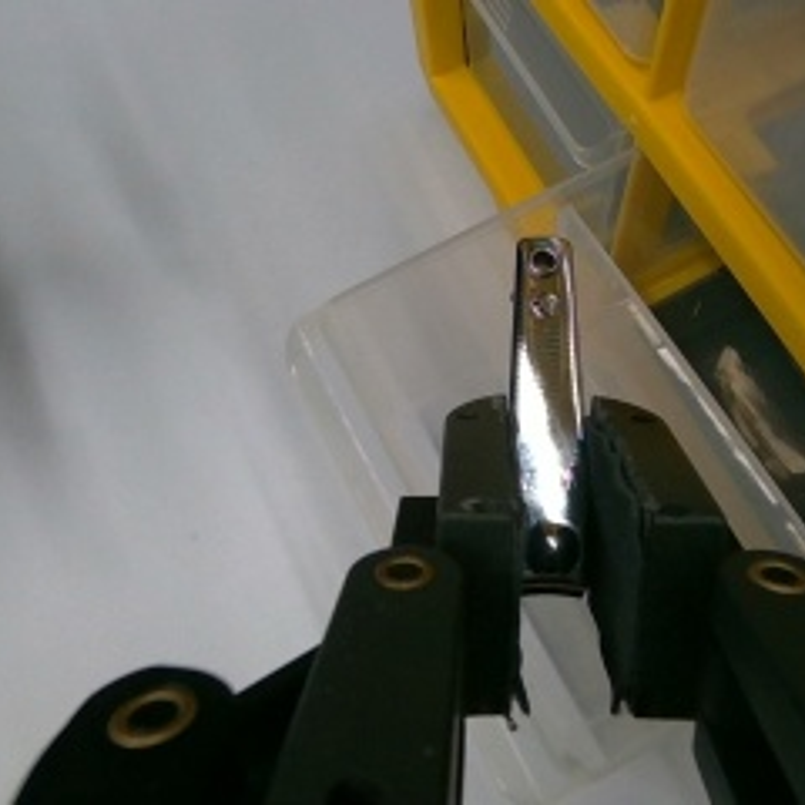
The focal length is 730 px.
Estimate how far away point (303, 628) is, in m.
0.25
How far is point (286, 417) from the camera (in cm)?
27.7
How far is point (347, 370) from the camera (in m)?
0.17
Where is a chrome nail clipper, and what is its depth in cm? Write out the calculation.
Pixel: (548, 394)
Edge pixels: (545, 236), (545, 592)
Size in pixels = 592 - 236 = 356 px
Actual size ≈ 4.8 cm
Depth = focal length * actual size / size in pixels = 730 * 4.8 / 356 = 9.8 cm
